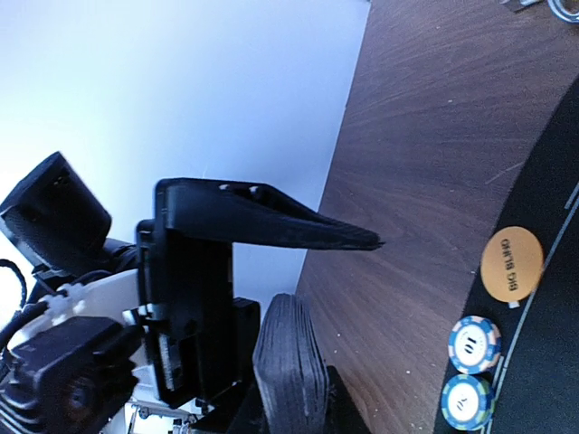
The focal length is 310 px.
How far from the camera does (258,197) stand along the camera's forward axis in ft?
0.47

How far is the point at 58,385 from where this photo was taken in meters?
0.06

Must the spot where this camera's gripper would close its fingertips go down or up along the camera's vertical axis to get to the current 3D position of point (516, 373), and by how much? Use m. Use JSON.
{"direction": "down", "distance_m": 0.042}

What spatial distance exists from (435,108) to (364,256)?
187 mm

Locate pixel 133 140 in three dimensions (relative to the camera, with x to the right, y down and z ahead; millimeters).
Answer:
(-292, -135, 496)

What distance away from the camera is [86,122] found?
46.2 cm

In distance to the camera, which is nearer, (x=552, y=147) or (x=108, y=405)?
(x=108, y=405)

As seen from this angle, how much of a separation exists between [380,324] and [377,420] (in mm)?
101

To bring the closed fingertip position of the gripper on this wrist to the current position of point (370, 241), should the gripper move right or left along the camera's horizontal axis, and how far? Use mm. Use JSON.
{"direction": "right", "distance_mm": 26}

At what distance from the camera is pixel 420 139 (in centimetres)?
29.2

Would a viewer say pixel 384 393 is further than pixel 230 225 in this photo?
Yes

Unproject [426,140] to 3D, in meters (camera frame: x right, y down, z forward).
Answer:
(0.132, -0.074, 0.281)

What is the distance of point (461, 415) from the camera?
0.15 m

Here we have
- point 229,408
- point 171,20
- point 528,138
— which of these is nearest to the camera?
point 229,408

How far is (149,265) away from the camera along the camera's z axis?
122 millimetres

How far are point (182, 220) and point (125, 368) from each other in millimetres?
63

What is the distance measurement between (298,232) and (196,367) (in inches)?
3.84

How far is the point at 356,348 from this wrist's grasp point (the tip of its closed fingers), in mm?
255

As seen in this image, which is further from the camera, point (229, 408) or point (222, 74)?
point (222, 74)

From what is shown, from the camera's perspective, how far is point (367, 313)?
318mm

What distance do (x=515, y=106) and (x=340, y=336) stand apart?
0.32 m

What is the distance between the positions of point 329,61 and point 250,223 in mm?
530

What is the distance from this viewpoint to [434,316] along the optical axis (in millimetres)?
223

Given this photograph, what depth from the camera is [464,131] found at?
9.09 inches

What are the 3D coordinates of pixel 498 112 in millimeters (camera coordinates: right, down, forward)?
(160, -80, 194)

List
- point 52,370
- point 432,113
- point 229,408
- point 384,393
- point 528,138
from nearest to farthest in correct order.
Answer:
point 52,370, point 229,408, point 528,138, point 384,393, point 432,113

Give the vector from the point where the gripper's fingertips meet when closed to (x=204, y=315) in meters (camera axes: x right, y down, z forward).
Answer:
(-0.047, -0.004, 0.053)
